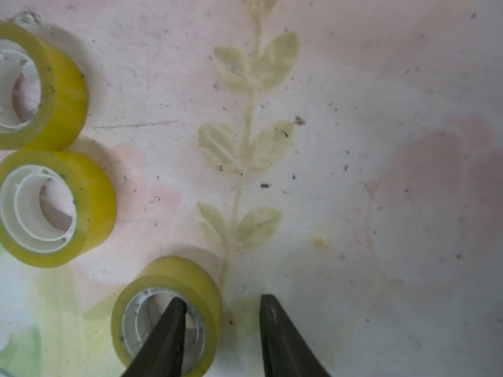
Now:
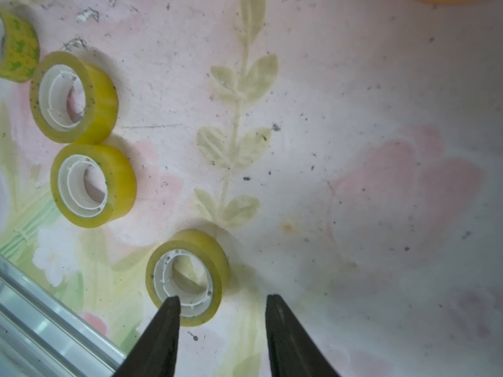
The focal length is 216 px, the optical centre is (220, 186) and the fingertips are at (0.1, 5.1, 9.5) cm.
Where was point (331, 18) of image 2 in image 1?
out of view
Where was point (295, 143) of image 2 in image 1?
[324, 139]
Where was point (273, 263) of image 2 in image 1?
[303, 288]
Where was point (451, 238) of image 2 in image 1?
out of view
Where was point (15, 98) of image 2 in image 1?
out of view
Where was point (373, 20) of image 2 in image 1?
out of view
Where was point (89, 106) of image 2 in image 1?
[46, 97]
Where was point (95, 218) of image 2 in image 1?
[58, 253]
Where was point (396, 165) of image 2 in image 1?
[442, 159]
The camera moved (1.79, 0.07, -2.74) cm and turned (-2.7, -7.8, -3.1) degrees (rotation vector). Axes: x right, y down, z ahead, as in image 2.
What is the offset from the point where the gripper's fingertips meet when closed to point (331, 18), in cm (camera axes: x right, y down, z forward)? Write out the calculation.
Match in image 1: out of view, so can't triangulate
Depth ≈ 9.9 cm
Right of the camera ≈ 5.2 cm
Down from the camera ≈ -7.2 cm
From the fingertips = (right, down, depth) - fingertips = (5.2, -7.2, 9.9) - (0.1, 5.1, 9.5) = (5.1, -12.3, 0.4) cm
Between the fingers? no
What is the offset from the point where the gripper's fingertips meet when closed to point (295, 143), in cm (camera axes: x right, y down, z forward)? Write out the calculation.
Match in image 1: (324, 139)
Lens distortion: small
Without the rotation = (324, 139) rotated by (2.7, 7.8, 3.1) degrees = (368, 131)
Shift in x = 368 - 295 = 73 px
Pixels from centre = 368 - 220 = 148 px
Depth = (focal length × move right - pixels from centre × move ahead) / shift = (216 × 1.79 - 148 × (-2.74)) / 73 = (386.64 - (-405.52)) / 73 = 792.16 / 73 = 10.9 cm
Right of the camera ≈ 3.8 cm
Down from the camera ≈ -2.0 cm
From the fingertips = (right, down, depth) - fingertips = (3.8, -2.0, 10.9) - (0.1, 5.1, 9.5) = (3.7, -7.1, 1.4) cm
Between the fingers? no
